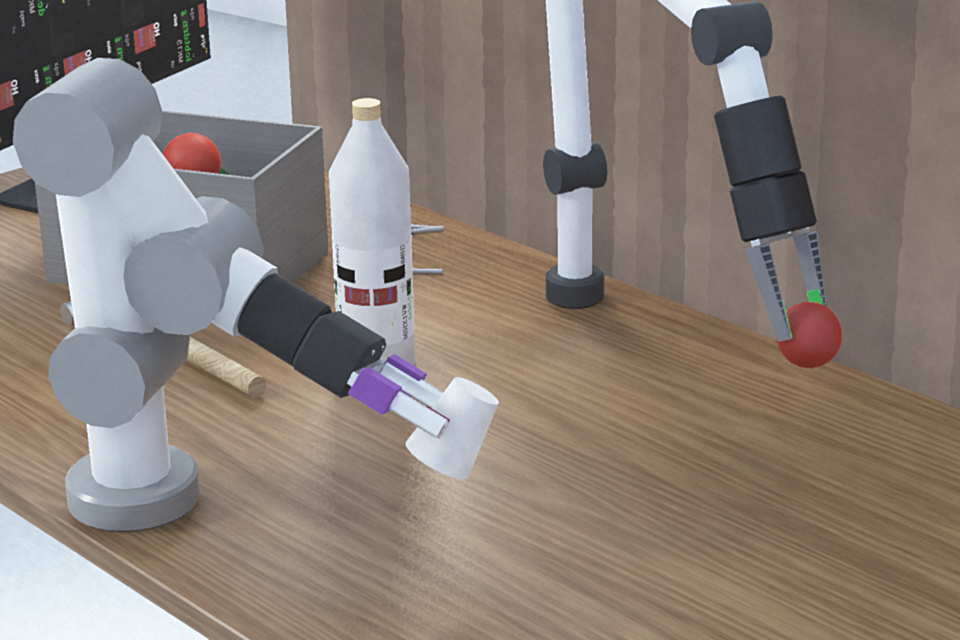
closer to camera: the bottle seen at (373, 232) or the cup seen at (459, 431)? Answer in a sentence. Out of the bottle seen at (373, 232) and the cup seen at (459, 431), closest to the camera is the cup.
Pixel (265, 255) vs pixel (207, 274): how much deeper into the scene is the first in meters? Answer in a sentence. Behind pixel (207, 274), at a greater camera distance, sits pixel (265, 255), by 0.57 meters.
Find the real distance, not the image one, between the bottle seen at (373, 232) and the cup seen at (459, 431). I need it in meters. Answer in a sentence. The distance from the bottle seen at (373, 232) to the cup seen at (459, 431) is 0.41 meters.
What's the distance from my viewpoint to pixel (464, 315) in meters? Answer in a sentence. Pixel (464, 315) is at a depth of 2.47 meters.
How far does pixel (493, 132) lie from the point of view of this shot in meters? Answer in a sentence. Pixel (493, 132) has a depth from the camera of 2.97 meters.
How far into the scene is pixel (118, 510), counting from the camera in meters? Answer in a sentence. The camera is separated from pixel (118, 510) by 2.00 meters.
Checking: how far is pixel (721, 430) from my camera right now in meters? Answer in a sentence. Along the camera's viewing axis, pixel (721, 430) is 2.18 meters out.
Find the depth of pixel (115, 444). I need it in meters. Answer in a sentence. The estimated depth of pixel (115, 444) from the camera is 2.00 meters.
